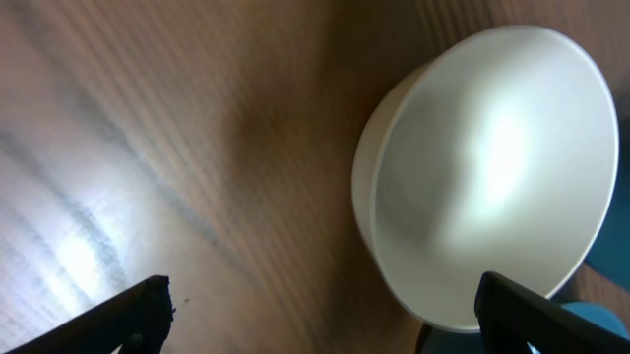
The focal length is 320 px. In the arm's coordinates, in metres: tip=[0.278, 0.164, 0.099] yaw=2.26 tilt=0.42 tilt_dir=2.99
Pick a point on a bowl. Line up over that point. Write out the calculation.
Bowl: pixel (484, 168)
Where the gripper would land: (258, 201)
Offset right in the image: about 0.174 m
Offset up in the image: about 0.015 m
Image right, in the arm's axes = (cos(yaw), sin(yaw)) = (cos(2.26), sin(2.26)) = (-0.636, 0.772)
Image up, in the arm's axes = (-sin(yaw), cos(yaw)) = (-0.772, -0.636)
Move = offset right * image right + offset up * image up = 0.174 * (-0.636, 0.772) + 0.015 * (-0.772, -0.636) = (-0.122, 0.125) m
Target = tip + move = (0.278, 0.164) + (-0.122, 0.125) = (0.156, 0.289) m
Distance to move = sqrt((-0.122)^2 + 0.125^2) = 0.175 m
Lined up to begin with (within 0.02 m)? 0.175 >= 0.02, so no
